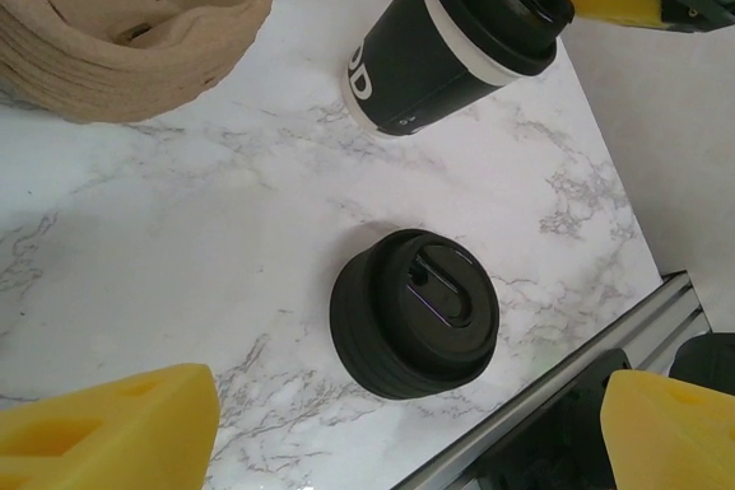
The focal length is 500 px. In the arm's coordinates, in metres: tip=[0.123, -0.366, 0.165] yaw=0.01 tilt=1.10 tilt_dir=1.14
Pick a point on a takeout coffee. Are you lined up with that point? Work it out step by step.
Takeout coffee: at (421, 50)
Spot straight below the gripper: (174, 429)
Gap right in the image ≈ 0.063 m
Gap up in the image ≈ 0.184 m
Image right, in the arm's axes = (cos(yaw), sin(yaw)) = (cos(0.01), sin(0.01)) = (1.000, 0.010)
Image up, in the arm's axes = (-sin(yaw), cos(yaw)) = (-0.010, 1.000)
Move = gap right · image right + gap up · image up = 0.063 · (1.000, 0.010) + 0.184 · (-0.010, 1.000) = (0.061, 0.185) m
Target = tip + move = (0.123, -0.366) + (0.061, 0.185) = (0.184, -0.181) m
Distance to move = √(0.061² + 0.185²) = 0.195 m
Lined up (within 0.02 m)? 0.195 ≥ 0.02, so no
